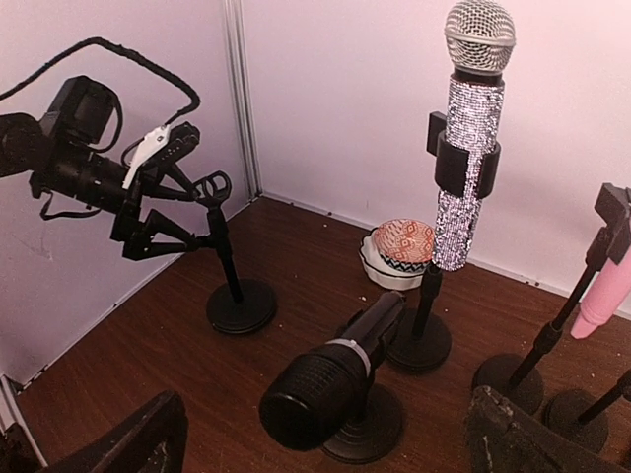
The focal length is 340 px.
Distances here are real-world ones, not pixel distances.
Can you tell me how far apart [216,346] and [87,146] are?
332 mm

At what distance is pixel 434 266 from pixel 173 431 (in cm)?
33.9

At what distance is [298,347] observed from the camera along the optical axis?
47.0 centimetres

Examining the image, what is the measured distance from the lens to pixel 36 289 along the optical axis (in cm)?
42.7

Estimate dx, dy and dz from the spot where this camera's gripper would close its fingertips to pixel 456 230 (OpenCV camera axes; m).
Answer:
(0.118, -0.058, 0.185)

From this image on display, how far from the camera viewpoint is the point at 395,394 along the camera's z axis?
0.402 m

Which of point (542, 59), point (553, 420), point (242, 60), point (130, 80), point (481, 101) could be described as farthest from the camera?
point (242, 60)

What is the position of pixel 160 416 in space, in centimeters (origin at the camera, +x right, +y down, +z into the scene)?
(-4.5, 5.2, 7.8)

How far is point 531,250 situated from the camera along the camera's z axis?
0.544 metres

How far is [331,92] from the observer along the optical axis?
603 mm

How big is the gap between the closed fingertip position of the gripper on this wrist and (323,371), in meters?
0.065

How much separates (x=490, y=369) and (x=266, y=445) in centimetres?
31.6

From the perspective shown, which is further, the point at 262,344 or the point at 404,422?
the point at 262,344

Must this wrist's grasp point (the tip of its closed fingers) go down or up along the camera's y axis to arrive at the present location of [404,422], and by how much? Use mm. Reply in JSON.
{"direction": "down", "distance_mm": 183}

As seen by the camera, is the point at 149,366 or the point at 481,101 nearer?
the point at 481,101

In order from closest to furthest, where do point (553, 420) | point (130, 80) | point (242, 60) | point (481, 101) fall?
1. point (481, 101)
2. point (553, 420)
3. point (130, 80)
4. point (242, 60)

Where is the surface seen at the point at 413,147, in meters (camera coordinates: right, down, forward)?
(0.169, -0.158, 0.580)

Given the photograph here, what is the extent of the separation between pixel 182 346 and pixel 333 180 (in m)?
0.454

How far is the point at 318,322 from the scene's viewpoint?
19.90 inches

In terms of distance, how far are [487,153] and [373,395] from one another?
1.039 feet

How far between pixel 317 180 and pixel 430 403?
519 millimetres

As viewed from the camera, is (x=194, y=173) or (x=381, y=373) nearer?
(x=381, y=373)

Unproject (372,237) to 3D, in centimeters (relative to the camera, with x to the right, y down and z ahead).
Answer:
(9.3, 0.7, 59.8)

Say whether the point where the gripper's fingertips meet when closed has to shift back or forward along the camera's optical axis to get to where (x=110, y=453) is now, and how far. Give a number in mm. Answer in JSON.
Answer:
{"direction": "back", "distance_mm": 38}

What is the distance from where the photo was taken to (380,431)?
1.139 ft

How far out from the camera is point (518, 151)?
1.550 ft

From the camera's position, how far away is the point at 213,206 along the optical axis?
1.337ft
